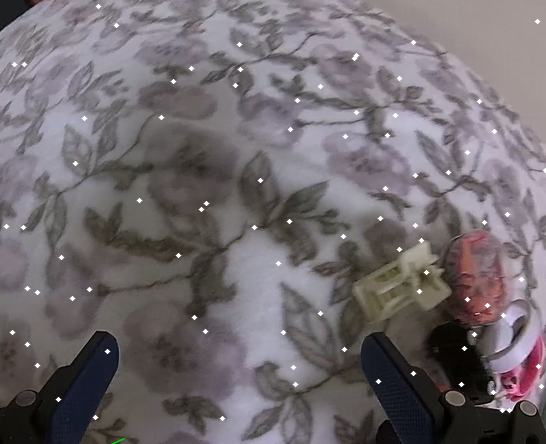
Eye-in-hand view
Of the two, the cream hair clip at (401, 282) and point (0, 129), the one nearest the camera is the cream hair clip at (401, 282).
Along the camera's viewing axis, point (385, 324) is 181 mm out.
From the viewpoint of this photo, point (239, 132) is 220 mm away.
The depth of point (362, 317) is 181 mm.
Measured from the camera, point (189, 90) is 232 mm away.
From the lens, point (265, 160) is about 199 mm away.
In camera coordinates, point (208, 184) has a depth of 199 mm.
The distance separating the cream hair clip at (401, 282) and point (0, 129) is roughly 364 mm.
